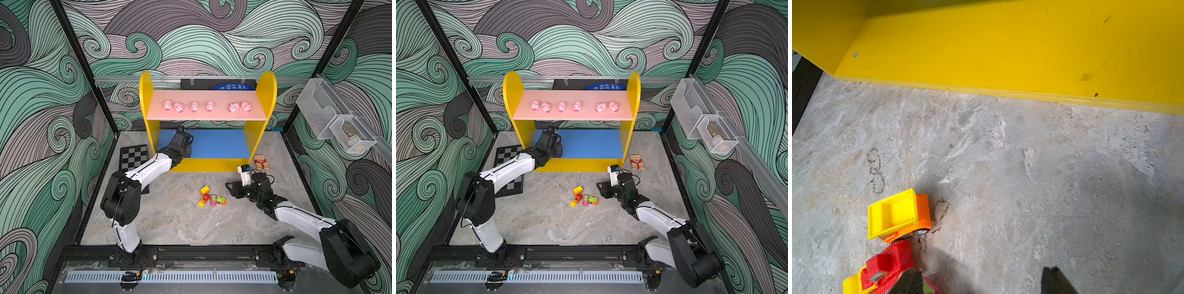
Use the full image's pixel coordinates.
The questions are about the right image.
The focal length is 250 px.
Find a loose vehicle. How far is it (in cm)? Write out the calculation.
Pixel: (900, 213)
Edges: (868, 227), (928, 206)
Size in pixels = √((928 − 868)² + (227 − 206)²) = 64 px
True size ≈ 5.0 cm
Depth = focal length × true size ÷ size in pixels = 250 × 5.0 ÷ 64 = 19.5 cm
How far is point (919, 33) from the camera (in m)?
0.317
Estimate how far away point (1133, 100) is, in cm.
16.9
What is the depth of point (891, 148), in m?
0.273
